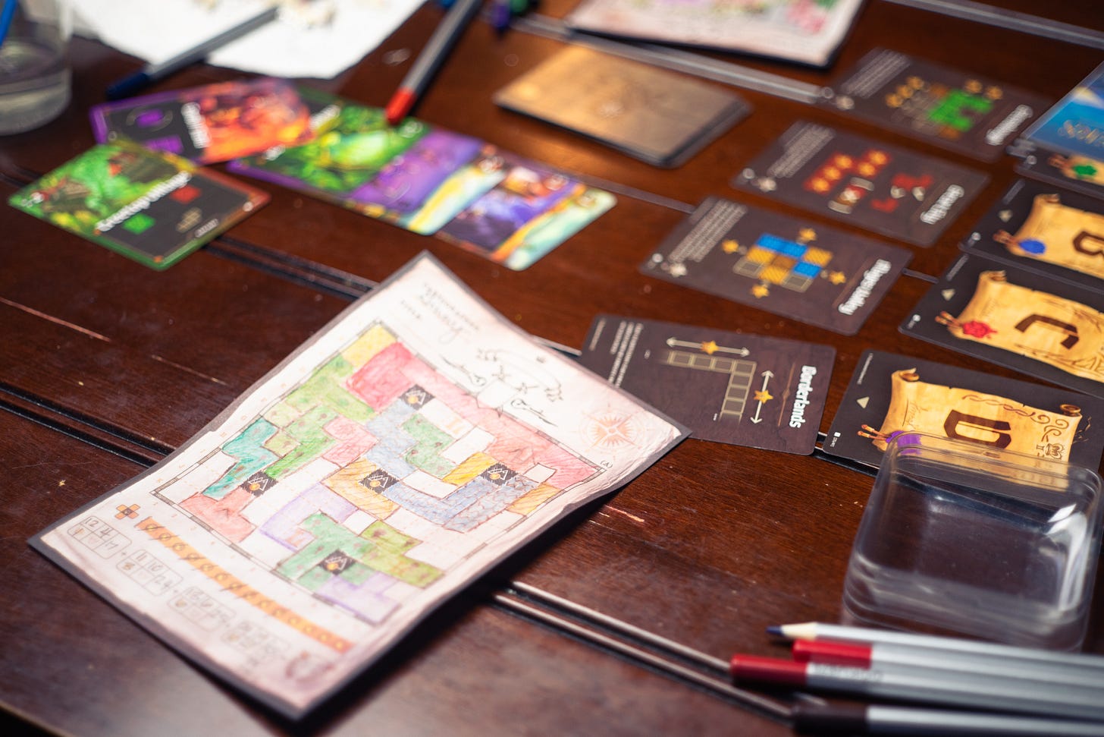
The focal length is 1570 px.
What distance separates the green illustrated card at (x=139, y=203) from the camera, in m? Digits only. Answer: 0.603
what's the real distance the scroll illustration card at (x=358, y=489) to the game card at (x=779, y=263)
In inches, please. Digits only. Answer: 7.0
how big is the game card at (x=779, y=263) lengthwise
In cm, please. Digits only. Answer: 8.3
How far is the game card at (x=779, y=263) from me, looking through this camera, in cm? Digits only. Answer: 56.0
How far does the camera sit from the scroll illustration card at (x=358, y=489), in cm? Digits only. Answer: 48.2
